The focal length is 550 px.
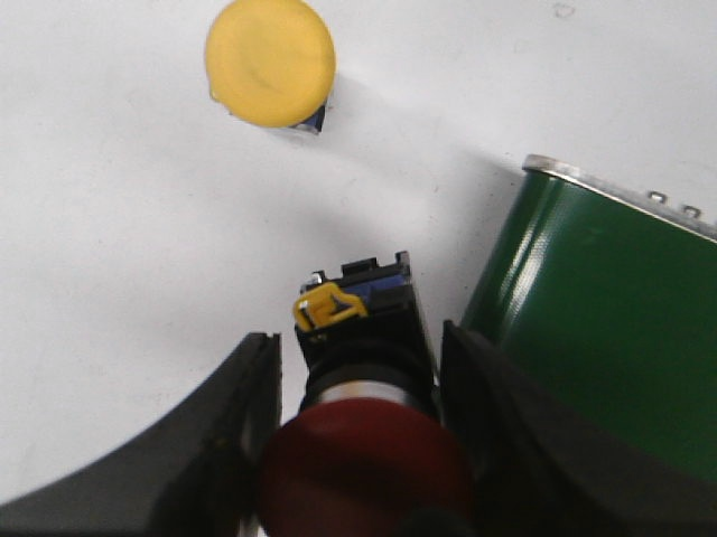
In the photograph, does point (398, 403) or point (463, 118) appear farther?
point (463, 118)

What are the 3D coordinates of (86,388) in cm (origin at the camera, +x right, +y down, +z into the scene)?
(-12.2, 6.5, 24.8)

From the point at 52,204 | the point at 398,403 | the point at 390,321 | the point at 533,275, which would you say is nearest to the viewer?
the point at 398,403

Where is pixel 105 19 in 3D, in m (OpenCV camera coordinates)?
(-0.104, -0.092, 0.228)

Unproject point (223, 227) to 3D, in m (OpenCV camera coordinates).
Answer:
(-0.060, -0.007, 0.243)

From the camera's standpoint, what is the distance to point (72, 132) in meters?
0.233

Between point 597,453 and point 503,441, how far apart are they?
0.018 metres

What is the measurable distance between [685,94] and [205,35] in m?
0.214

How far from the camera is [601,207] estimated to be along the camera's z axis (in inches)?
7.14

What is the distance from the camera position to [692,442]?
0.643 feet

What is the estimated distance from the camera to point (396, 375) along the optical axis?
0.116 m

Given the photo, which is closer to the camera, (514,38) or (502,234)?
(502,234)

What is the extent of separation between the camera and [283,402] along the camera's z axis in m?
0.255

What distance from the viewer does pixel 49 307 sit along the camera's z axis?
0.242 m

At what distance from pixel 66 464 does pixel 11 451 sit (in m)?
0.025

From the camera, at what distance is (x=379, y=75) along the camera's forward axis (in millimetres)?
240

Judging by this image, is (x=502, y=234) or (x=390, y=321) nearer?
(x=390, y=321)

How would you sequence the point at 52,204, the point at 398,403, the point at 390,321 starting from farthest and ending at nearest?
the point at 52,204 > the point at 390,321 > the point at 398,403

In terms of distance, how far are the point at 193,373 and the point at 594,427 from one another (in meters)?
0.204

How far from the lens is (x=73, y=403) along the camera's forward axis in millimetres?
248

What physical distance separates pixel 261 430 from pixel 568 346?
12.1 centimetres

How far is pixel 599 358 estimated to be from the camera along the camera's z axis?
189mm

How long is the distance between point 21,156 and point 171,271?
0.077m
